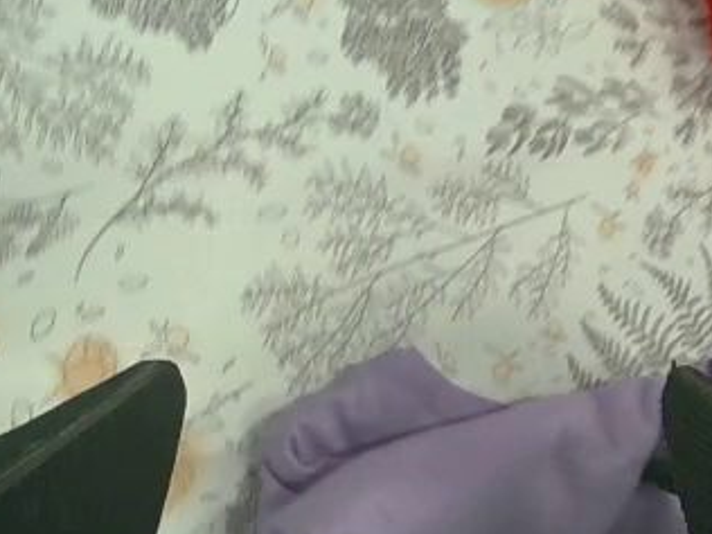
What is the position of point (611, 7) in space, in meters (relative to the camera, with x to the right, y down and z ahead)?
(0.121, -0.123, 0.412)

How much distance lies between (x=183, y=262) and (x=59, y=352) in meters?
0.049

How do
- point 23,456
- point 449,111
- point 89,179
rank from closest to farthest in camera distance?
point 23,456, point 89,179, point 449,111

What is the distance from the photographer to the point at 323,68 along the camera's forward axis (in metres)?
0.337

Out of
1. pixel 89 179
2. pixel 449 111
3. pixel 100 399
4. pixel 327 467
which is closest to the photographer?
pixel 100 399

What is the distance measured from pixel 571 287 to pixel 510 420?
2.92 inches

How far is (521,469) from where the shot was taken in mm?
342

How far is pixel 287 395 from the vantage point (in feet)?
1.046

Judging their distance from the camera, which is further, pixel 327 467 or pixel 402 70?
pixel 402 70

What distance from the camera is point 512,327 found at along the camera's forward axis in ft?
1.211

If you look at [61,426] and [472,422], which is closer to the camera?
[61,426]

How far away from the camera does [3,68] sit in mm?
285

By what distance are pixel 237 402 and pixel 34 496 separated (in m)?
0.213

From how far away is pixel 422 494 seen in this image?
0.322m

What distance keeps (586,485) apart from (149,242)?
0.648ft

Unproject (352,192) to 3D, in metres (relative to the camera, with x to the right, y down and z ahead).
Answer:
(-0.001, -0.028, 0.339)

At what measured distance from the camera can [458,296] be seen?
357mm

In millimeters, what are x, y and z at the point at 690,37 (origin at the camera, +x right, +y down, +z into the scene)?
(170, -116, 436)

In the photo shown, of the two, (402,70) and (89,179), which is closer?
(89,179)

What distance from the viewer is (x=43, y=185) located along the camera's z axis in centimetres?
28.7

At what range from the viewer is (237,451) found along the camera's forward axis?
309 millimetres

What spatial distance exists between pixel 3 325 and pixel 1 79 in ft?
0.251

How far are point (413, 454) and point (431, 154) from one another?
119 millimetres
